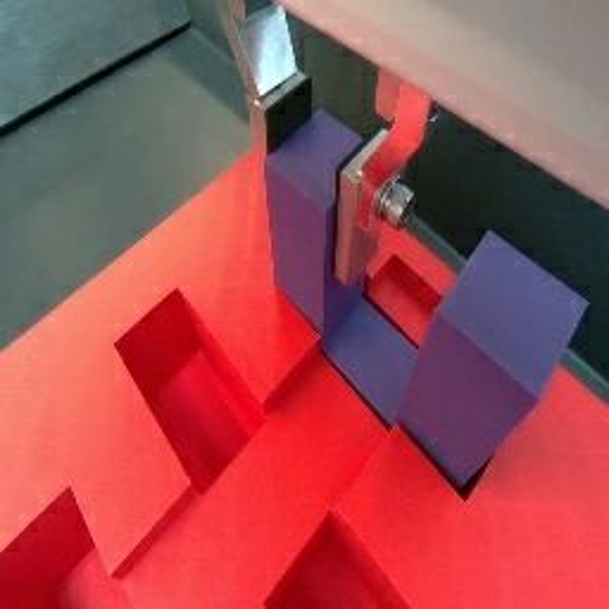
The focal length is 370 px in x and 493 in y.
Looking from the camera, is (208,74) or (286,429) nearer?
(286,429)

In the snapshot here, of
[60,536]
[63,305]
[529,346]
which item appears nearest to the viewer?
[529,346]

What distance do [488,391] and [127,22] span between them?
393 mm

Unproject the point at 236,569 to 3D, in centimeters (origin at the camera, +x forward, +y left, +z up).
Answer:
(13.2, 2.2, -7.2)

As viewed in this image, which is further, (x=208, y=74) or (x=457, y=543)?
(x=208, y=74)

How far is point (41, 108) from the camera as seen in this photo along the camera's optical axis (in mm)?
322

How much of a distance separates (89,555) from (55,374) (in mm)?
64

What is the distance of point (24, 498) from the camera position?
13.5cm

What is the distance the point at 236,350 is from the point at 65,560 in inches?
3.90

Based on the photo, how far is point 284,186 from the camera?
133 mm

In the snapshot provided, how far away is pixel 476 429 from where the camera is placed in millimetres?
118

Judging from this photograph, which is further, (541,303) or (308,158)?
(308,158)

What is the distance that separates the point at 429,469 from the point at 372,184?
3.22 inches

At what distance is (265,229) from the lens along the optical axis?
19.0 centimetres

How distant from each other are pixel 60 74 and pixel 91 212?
13.0 centimetres

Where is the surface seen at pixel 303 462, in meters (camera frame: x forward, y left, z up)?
(0.148, -0.002, -0.047)

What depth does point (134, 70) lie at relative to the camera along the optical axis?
0.348 metres

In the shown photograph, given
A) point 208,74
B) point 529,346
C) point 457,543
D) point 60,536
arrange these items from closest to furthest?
1. point 529,346
2. point 457,543
3. point 60,536
4. point 208,74

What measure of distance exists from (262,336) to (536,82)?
0.404 feet

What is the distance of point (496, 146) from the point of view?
0.212 m

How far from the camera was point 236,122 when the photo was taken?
12.26 inches

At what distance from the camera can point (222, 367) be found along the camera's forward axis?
182 mm

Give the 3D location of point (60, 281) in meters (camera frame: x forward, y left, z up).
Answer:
(0.244, 0.157, 0.011)
